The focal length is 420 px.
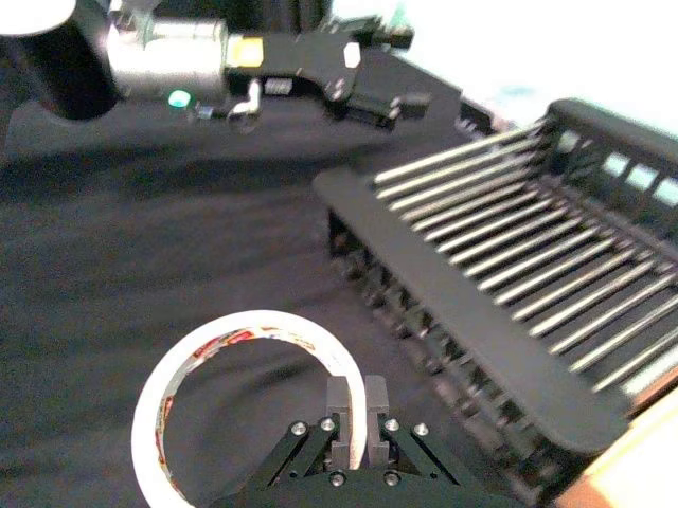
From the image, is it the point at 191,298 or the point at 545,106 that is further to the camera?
the point at 545,106

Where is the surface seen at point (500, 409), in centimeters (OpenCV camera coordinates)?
(8.7, 8.2, 22.8)

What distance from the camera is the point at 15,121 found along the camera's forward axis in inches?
22.98

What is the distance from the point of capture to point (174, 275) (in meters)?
0.342

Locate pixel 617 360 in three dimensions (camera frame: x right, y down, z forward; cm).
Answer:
(17.9, 6.5, 26.9)

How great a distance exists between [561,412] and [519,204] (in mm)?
264

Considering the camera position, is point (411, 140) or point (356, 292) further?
point (411, 140)

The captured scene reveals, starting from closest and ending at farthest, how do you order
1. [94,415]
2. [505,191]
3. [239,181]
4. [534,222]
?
[94,415] < [534,222] < [505,191] < [239,181]

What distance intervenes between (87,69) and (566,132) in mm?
386

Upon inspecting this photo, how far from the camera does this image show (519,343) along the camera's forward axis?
179 mm

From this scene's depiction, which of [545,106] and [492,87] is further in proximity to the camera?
[492,87]

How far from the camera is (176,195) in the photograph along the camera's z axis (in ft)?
1.411

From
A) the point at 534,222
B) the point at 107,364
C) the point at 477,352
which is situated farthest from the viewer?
the point at 534,222

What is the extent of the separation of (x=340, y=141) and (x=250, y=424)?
362 mm

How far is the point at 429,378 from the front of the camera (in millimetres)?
262

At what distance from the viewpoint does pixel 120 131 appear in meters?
0.549

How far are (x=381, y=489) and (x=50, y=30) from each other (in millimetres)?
327

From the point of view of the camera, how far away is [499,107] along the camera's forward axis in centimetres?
45.4

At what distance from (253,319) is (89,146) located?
46.0 cm

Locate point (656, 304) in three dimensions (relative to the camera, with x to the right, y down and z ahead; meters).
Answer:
(0.230, 0.032, 0.302)

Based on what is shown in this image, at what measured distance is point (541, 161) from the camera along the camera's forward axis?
0.392 m

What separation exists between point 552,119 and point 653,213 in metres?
0.120

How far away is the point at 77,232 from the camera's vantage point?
38.9 centimetres
